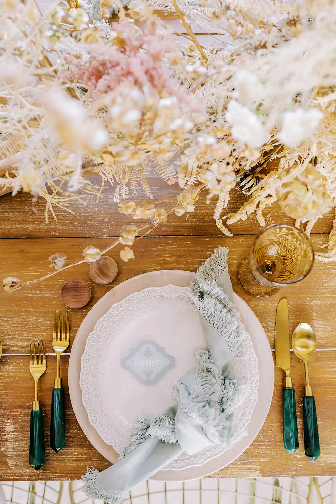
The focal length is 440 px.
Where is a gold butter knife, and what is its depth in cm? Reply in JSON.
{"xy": [287, 379], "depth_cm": 67.0}
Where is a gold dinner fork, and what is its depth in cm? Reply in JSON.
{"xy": [58, 384], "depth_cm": 66.3}
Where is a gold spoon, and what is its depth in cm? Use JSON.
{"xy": [310, 411], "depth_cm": 66.3}
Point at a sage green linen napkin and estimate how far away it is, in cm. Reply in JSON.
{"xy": [189, 394], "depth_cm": 59.7}
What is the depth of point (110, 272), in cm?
69.0
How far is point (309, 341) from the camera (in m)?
0.680
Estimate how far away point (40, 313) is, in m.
0.696
